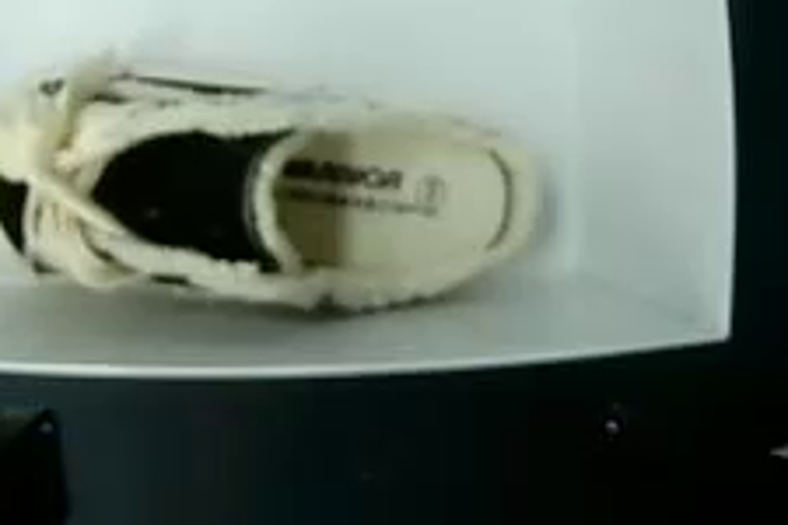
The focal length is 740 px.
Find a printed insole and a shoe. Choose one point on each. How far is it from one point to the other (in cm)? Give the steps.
Printed insole: pixel (394, 201), depth ~ 31.7 cm
Shoe: pixel (113, 180), depth ~ 28.2 cm
Gap across the image ~ 11.3 cm
Depth gap = 31.7 - 28.2 = 3.5 cm
Total distance = sqrt(gap across the image**2 + depth gap**2) = sqrt(11.3**2 + 3.5**2) = 11.8 cm
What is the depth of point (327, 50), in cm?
34.3
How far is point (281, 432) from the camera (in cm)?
34.4
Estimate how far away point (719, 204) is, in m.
0.208
